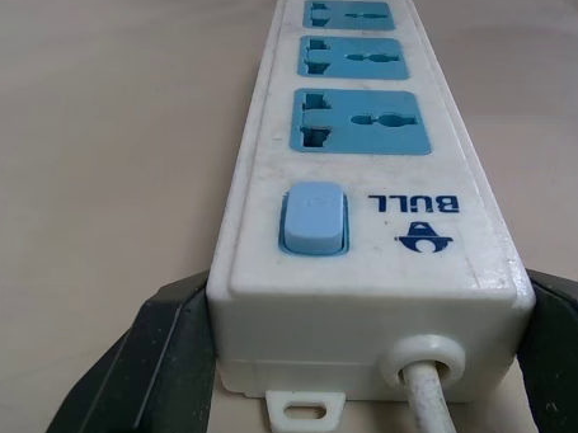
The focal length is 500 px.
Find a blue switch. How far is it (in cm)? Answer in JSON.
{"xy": [314, 231], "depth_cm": 8.9}
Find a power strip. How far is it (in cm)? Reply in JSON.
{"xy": [367, 260], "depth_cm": 8.9}
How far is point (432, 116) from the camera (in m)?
0.128
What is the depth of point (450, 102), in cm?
13.5
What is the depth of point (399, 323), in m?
0.088
